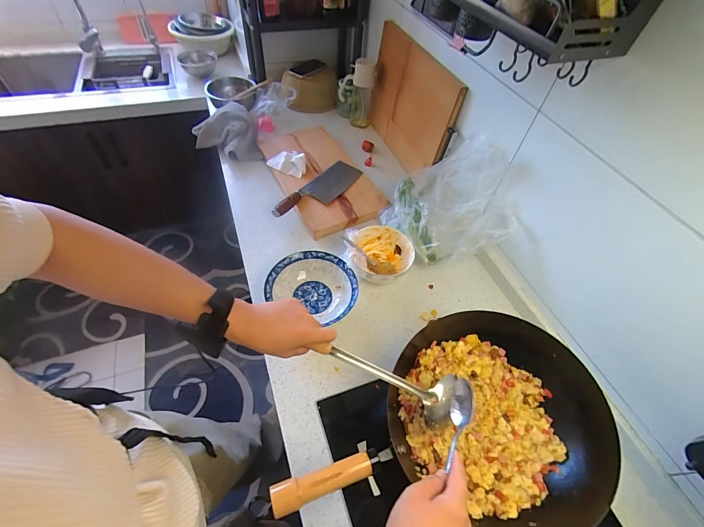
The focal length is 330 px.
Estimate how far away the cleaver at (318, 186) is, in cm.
95.5
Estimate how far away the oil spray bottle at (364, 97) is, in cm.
114.7
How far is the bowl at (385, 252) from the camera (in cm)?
81.9
